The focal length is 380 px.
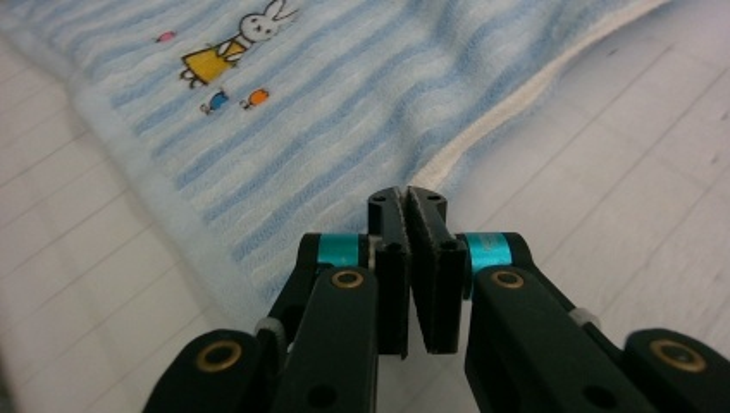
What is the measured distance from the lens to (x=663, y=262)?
0.10 meters

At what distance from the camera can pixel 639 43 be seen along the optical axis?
141 mm

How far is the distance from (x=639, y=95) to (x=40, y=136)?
0.759ft

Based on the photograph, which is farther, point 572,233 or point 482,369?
point 572,233

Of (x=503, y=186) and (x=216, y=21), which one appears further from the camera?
(x=216, y=21)

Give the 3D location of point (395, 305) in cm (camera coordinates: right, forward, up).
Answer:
(0.6, 7.7, -2.1)

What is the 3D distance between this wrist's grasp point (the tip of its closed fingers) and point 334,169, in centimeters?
3.2

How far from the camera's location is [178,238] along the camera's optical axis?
12.4 centimetres

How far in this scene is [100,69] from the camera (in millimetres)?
166

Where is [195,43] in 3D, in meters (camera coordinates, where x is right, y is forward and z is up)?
(-0.076, 0.166, 0.073)

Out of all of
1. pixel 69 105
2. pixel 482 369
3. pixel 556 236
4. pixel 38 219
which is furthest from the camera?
pixel 69 105

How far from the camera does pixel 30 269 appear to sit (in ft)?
0.41

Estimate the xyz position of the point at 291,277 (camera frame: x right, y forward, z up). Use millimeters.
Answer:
(-15, 78, -15)

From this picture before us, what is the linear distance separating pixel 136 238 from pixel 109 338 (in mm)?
32

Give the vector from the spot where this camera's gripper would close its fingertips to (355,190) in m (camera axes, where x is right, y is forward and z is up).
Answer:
(-0.012, 0.013, 0.012)

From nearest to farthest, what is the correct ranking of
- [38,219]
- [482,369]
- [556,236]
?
[482,369] < [556,236] < [38,219]

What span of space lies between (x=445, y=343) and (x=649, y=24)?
15.3 centimetres

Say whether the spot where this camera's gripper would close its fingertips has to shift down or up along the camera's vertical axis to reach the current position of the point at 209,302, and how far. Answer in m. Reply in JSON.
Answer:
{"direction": "down", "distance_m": 0.023}

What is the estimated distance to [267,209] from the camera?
126mm

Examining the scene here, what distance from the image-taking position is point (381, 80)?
146mm

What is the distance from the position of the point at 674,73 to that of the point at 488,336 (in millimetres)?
134

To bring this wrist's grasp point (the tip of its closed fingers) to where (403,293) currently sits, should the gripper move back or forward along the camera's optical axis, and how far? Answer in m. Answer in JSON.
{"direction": "back", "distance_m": 0.036}

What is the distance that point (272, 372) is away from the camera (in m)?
0.06

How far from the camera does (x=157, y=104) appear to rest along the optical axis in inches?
6.03

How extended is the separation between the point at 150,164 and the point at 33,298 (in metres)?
0.06

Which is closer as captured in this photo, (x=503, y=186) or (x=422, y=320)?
(x=422, y=320)

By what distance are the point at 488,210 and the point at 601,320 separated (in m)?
0.04
